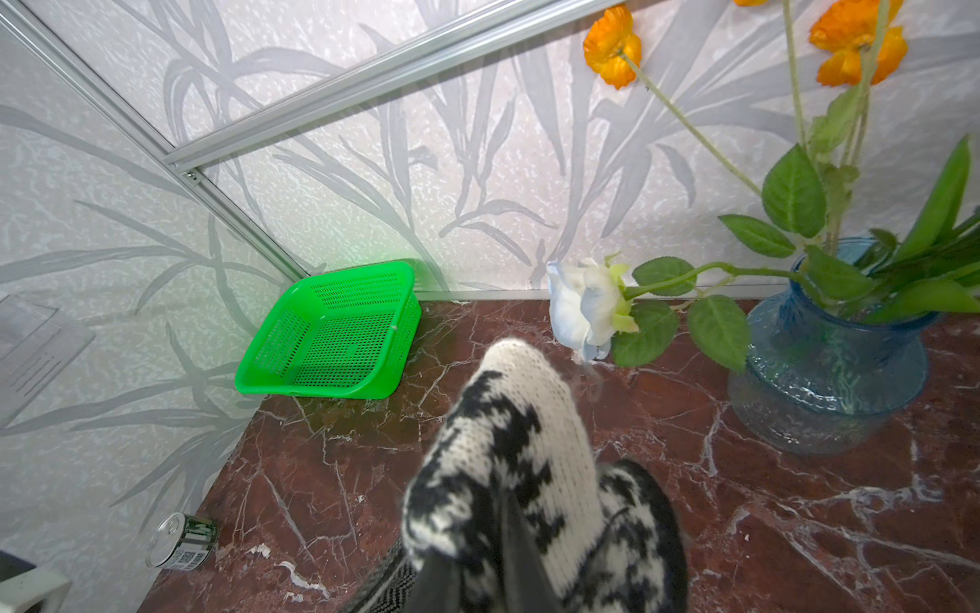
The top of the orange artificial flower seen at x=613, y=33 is 0.358m above the table.
